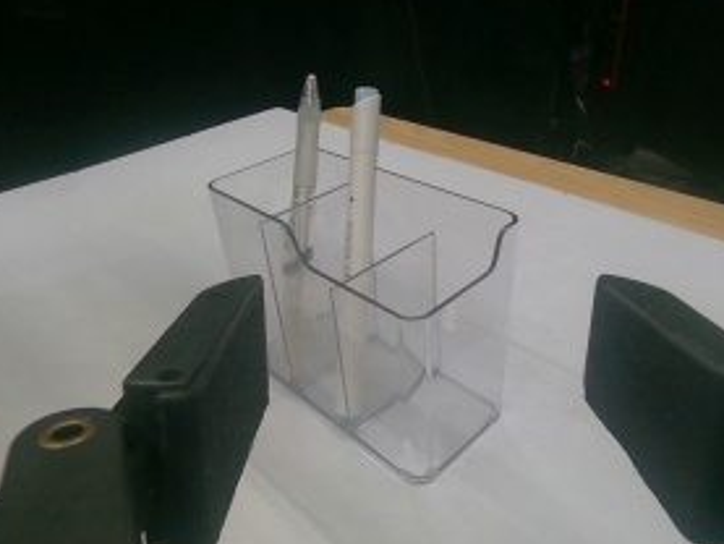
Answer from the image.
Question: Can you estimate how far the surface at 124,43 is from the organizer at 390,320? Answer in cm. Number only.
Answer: 82.4

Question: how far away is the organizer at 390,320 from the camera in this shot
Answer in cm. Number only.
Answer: 19.2

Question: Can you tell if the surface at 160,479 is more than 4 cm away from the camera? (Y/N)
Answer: Y.

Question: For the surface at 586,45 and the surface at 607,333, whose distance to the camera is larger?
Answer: surface at 586,45

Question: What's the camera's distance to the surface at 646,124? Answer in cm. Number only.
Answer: 184.0

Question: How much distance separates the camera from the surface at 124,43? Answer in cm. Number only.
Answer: 84.3

